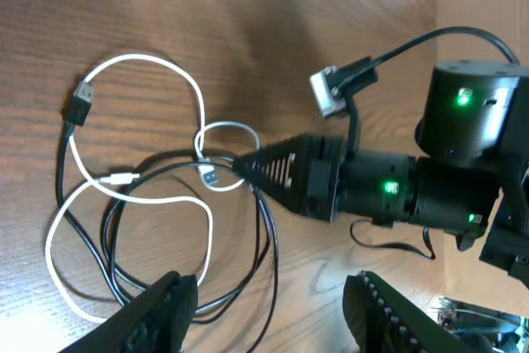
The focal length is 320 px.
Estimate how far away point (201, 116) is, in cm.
33.2
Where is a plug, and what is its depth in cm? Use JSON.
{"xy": [78, 102], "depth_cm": 24.7}
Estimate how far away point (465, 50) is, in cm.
77.2
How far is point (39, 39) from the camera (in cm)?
23.6
